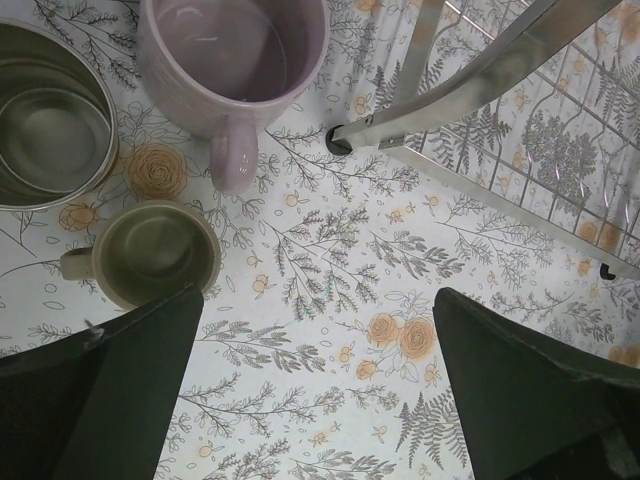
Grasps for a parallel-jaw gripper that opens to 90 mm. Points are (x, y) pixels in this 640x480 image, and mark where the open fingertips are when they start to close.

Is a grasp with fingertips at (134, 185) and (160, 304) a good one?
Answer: No

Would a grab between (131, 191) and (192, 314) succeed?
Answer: No

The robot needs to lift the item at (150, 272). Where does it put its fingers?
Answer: [[100, 293], [195, 196]]

